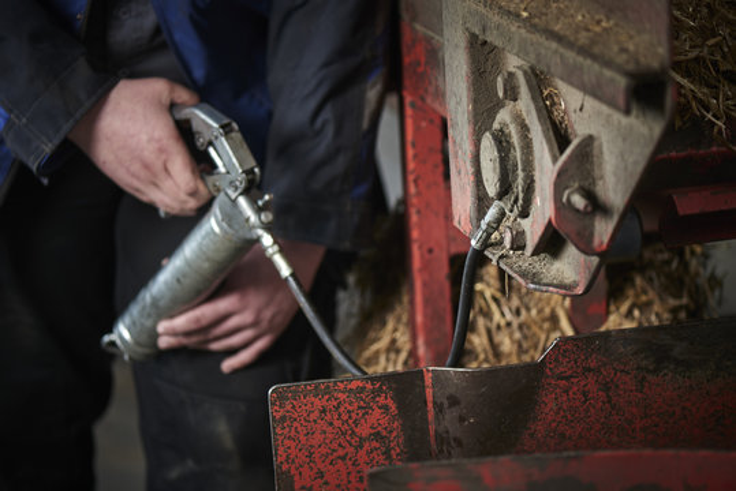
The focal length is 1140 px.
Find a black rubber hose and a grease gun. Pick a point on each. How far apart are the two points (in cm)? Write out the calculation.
Black rubber hose: pixel (464, 306), depth ≈ 123.7 cm
Grease gun: pixel (213, 243), depth ≈ 146.8 cm
Offset across the image ≈ 31.0 cm
Depth offset = 146.8 - 123.7 = 23.1 cm
Distance = √(offset across the image² + depth offset²) = √(31.0² + 23.1²) = 38.7 cm
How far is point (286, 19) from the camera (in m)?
1.54
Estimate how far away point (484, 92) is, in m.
1.18
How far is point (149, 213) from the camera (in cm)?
167.8
